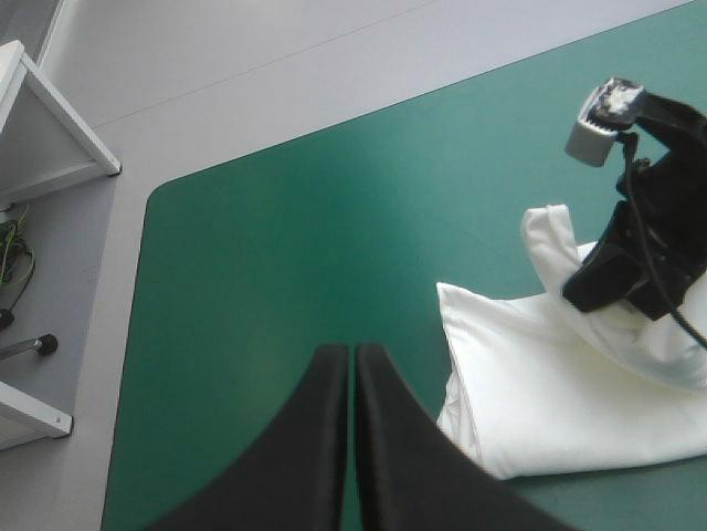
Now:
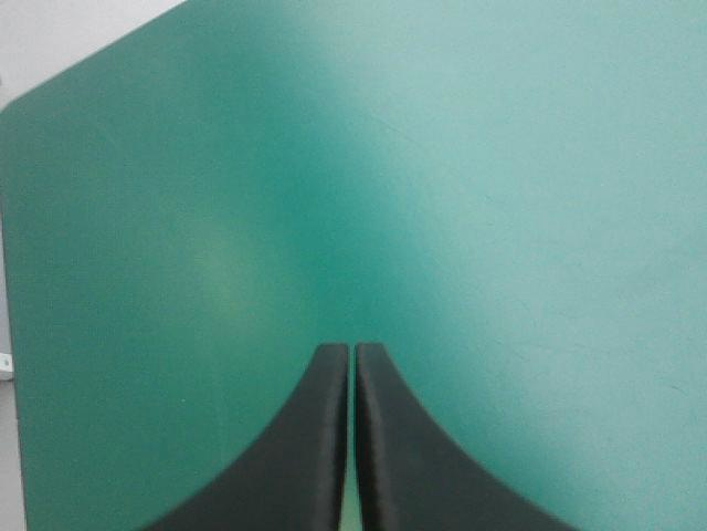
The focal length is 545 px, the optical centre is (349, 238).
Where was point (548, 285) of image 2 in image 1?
[614, 397]
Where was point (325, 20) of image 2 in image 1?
[431, 151]
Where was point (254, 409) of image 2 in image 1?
hidden
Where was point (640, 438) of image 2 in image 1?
out of view
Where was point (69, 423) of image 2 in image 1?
[157, 454]
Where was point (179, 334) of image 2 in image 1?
[269, 390]
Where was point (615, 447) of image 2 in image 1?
out of view
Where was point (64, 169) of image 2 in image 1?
[193, 239]
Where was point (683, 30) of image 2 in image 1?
out of view
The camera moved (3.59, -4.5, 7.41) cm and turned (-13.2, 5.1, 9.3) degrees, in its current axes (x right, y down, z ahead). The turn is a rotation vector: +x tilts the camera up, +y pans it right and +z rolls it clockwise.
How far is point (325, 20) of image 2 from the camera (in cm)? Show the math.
In image 1: (431, 151)
Lens distortion: small
With the camera's turn undone = (431, 151) rotated by (13.2, -5.1, -9.3) degrees = (359, 7)
Parallax in x = 359 − 325 = 34 px
Pixels from centre = 359 − 349 = 10 px
Depth = (focal length × move right − pixels from centre × move ahead) / parallax = (545 × 3.59 − 10 × 7.41) / 34 = (1956.55 − 74.1) / 34 = 1882.45 / 34 = 55.4 cm
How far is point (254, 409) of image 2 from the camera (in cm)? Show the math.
In image 1: hidden, so can't triangulate
Depth ≈ 43.1 cm
